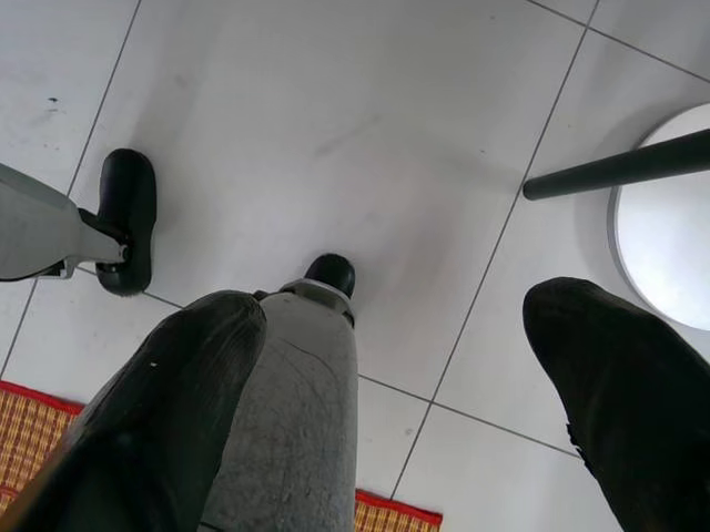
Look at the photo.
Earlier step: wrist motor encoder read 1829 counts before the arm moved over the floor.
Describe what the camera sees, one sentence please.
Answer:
Two dark gripper fingers point over a pale tiled floor, with grey parts ending in black feet, a round white object with a dark rod at the right, and a red-edged woven mat at the bottom.
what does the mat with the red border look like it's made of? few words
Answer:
Woven straw or similar fibre
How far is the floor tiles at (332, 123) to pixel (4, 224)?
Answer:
365 millimetres.
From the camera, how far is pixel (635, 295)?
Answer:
584 millimetres.
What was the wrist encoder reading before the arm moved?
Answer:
The wrist encoder read 1829 counts.
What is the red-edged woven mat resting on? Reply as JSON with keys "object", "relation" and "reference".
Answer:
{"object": "woven mat", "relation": "on", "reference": "tiled floor"}
